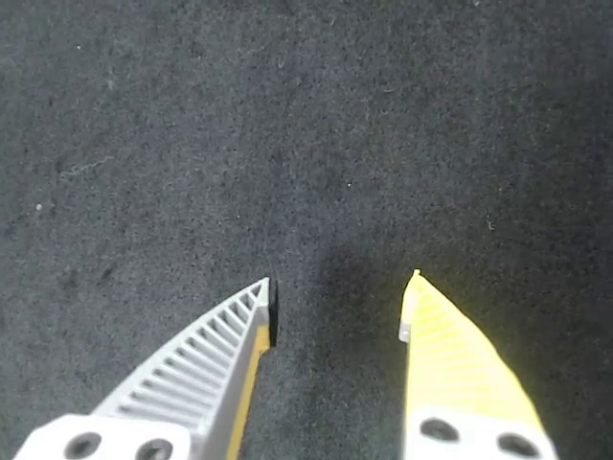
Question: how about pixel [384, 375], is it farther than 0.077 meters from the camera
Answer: yes

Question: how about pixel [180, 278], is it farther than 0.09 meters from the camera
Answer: yes

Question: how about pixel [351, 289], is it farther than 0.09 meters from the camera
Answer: yes

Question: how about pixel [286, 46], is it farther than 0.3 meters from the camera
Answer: no

